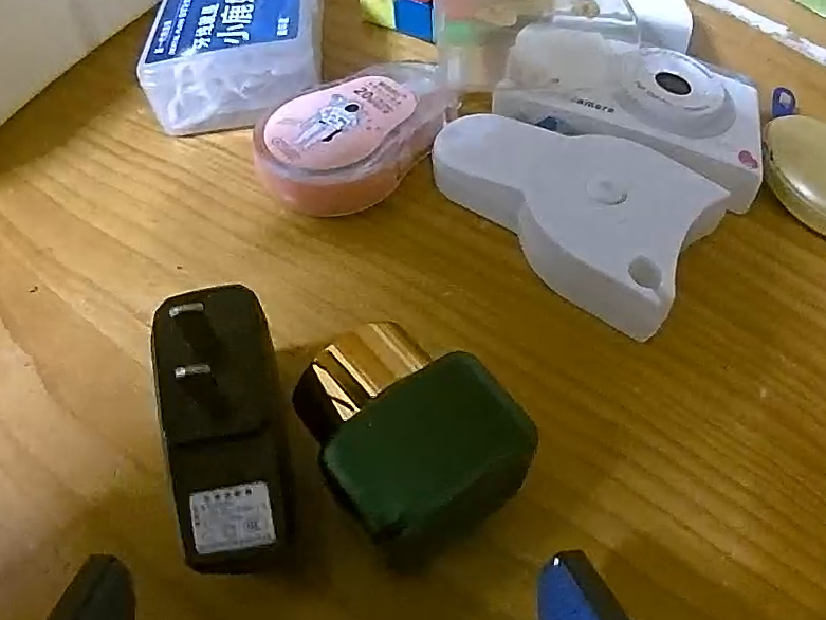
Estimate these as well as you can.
**Question:** Suppose this photo were printed on window glass so it reads correctly from indoors. Seen from indoors, is the pink round tape dispenser to the right or left of the white flat gadget?
**Answer:** left

**Question:** Pushing the gold cap near column 366, row 366 away from the white flat gadget: left or right, camera view?
**Answer:** left

**Question:** If the black plug adapter were pushed a little toward the right edge of the frame, would it get farther from the centre?
**Answer:** no

**Question:** Looking at this photo, which side of the gold cap near column 366, row 366 holds the black plug adapter, left or right?
**Answer:** left

